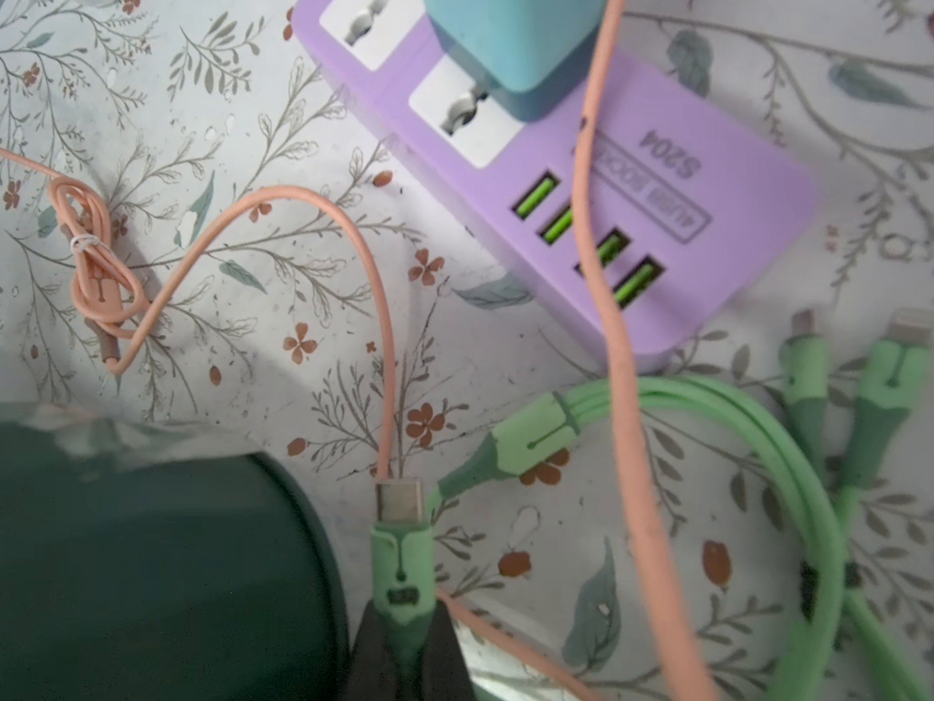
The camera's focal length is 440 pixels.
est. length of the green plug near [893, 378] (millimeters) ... 41
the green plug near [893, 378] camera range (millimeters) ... 100
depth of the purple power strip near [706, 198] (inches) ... 3.7
